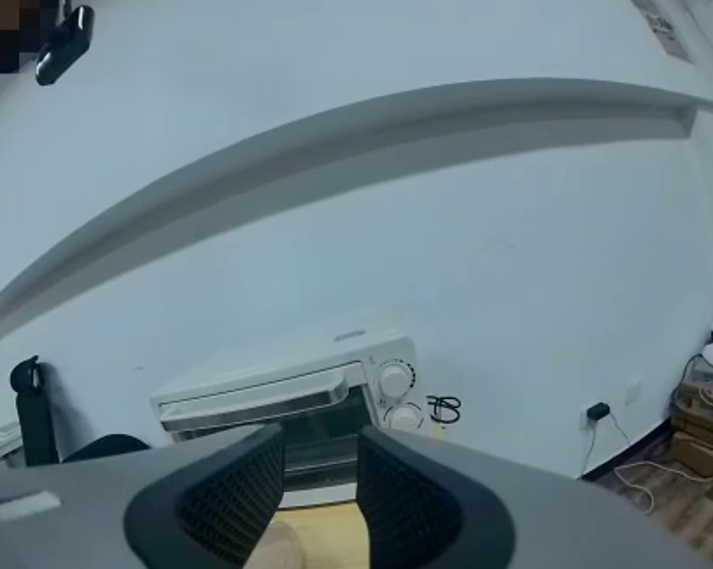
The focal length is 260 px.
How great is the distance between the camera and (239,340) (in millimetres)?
761

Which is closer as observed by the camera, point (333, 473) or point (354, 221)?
point (333, 473)

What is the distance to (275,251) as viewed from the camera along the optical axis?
753 mm

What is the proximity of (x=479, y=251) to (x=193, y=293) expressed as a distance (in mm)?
897

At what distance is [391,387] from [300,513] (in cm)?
31.9

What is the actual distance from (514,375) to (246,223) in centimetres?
98.2

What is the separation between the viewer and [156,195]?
651 mm

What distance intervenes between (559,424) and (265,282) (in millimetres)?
1170

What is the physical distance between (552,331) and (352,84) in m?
0.943

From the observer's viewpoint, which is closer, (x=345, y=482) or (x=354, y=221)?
(x=345, y=482)

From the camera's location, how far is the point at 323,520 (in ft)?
1.216

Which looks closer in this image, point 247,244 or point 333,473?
point 333,473

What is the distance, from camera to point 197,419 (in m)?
0.319

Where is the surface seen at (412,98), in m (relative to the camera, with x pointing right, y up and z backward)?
(0.157, 0.494, -0.634)

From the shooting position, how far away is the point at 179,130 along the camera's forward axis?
56.1 centimetres

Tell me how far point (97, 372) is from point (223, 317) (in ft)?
2.296

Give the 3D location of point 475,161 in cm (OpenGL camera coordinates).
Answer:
(36.7, 37.5, -75.4)

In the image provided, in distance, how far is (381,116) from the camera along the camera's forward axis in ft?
2.250

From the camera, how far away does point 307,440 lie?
0.380 metres

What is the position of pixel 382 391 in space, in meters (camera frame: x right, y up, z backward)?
(0.041, -0.156, -0.371)

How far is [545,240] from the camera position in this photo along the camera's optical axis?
76.9cm
